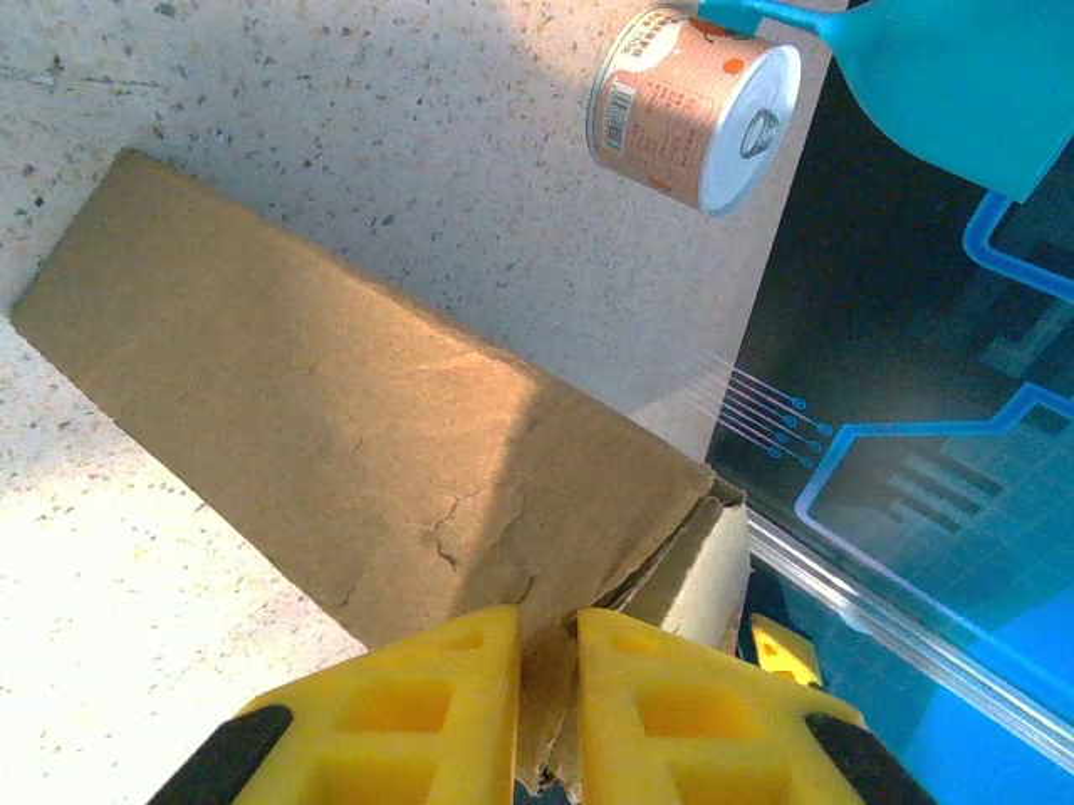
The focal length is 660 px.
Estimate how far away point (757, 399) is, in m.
0.799
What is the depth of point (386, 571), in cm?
11.1
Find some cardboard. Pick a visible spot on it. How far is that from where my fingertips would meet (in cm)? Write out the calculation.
Where the fingertips would meet: at (545, 641), depth ≈ 9.3 cm
Cardboard: at (420, 477), depth ≈ 11.2 cm
Ahead = object depth - fingertip depth = 11.2 - 9.3 = 1.9 cm
Right of the fingertips ≈ -2.1 cm
Down from the fingertips ≈ -2.1 cm
Total distance = sqrt(ahead^2 + right^2 + down^2) = sqrt(1.9^2 + (-2.1)^2 + (-2.1)^2) = 3.5 cm
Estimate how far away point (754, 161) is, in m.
0.306
